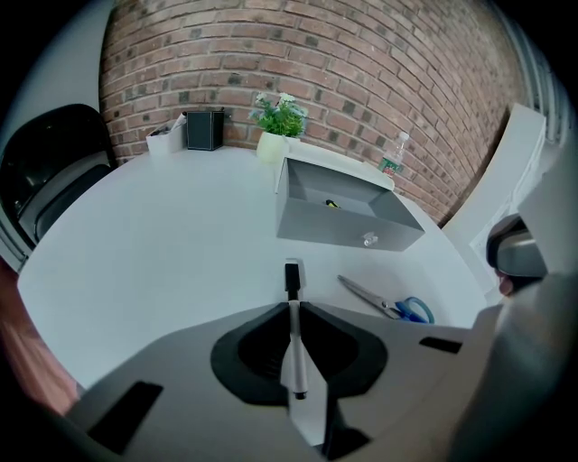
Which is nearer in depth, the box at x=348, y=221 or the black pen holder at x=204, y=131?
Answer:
The box is the nearer one.
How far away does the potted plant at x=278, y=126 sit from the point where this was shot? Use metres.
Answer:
0.306 m.
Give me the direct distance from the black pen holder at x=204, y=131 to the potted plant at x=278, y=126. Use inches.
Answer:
I'd say 8.4 in.
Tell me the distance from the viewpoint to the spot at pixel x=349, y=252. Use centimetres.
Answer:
17.8 cm or so.
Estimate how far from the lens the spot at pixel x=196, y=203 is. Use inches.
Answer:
Close to 6.7 in.
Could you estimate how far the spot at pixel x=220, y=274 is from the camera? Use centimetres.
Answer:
It's about 11.4 cm away.
